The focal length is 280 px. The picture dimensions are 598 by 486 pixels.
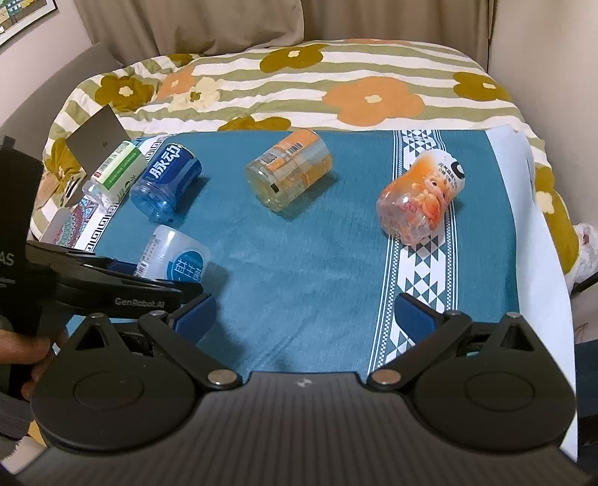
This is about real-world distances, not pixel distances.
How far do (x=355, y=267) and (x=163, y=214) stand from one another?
0.232 metres

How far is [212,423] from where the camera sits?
41 millimetres

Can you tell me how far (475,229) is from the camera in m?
0.248

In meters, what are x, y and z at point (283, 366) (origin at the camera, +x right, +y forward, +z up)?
(-0.016, 0.211, -0.111)

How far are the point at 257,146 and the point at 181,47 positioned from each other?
145.7 centimetres

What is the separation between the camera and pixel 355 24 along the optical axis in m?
1.050

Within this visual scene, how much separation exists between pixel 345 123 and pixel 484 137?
40.6 cm

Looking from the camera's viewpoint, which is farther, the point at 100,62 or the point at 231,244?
the point at 100,62

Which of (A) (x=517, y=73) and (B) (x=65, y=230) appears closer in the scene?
(B) (x=65, y=230)

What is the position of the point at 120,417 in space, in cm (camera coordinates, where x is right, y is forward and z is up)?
(-3.6, 3.6, -3.6)

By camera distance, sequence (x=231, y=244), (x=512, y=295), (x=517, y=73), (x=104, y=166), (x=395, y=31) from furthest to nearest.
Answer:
(x=395, y=31)
(x=517, y=73)
(x=104, y=166)
(x=231, y=244)
(x=512, y=295)

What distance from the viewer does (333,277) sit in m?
0.250

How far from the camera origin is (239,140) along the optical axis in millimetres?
394

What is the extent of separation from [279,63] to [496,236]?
39.25 inches

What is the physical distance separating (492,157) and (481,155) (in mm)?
18

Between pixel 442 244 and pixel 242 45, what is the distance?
1.462 m

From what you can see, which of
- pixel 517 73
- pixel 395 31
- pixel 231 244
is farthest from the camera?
pixel 395 31

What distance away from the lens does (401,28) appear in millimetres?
1011

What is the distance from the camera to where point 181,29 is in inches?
45.02

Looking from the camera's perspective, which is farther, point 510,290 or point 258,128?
point 258,128

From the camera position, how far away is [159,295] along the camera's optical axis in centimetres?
15.6

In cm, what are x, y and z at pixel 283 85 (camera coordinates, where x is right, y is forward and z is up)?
(-6.8, 83.8, 49.1)

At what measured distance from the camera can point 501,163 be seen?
284mm
